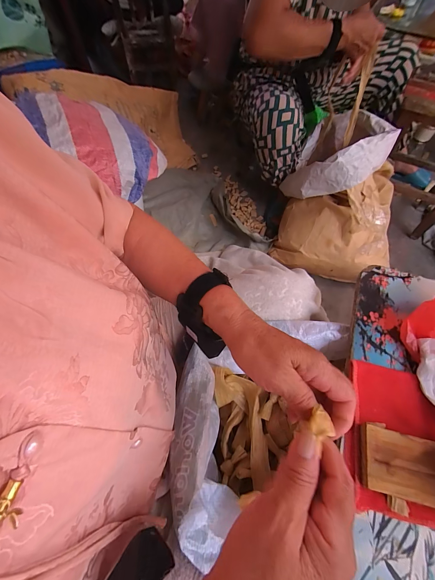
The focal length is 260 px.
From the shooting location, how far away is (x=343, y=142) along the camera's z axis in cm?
88.9

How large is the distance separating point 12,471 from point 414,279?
509mm

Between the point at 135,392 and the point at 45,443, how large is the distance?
0.069m

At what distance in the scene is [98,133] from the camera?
0.616 m

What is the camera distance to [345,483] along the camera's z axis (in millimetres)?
174

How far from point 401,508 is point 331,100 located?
1255mm

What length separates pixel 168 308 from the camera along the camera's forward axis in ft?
1.430

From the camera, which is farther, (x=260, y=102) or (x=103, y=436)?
(x=260, y=102)

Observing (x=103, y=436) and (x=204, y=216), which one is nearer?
(x=103, y=436)

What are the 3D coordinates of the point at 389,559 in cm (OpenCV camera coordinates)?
(16.6, 26.1, 25.0)

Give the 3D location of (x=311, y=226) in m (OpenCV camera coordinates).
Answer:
(0.312, -0.209, 0.858)

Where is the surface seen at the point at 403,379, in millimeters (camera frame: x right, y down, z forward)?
(232, 111, 323)

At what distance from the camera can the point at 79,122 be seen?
23.81 inches

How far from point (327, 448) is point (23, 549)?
19.7cm

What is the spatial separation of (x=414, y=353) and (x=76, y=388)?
1.265 ft

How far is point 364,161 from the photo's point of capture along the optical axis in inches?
28.61

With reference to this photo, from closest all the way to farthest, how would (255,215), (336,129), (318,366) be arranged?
(318,366) → (336,129) → (255,215)

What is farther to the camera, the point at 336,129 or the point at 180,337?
the point at 336,129

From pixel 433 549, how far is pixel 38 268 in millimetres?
428

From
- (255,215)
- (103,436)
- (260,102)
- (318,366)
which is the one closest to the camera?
(103,436)

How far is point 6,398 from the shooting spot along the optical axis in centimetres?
14.0

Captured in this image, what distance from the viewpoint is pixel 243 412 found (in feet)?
1.382

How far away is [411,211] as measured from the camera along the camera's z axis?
1.199 meters
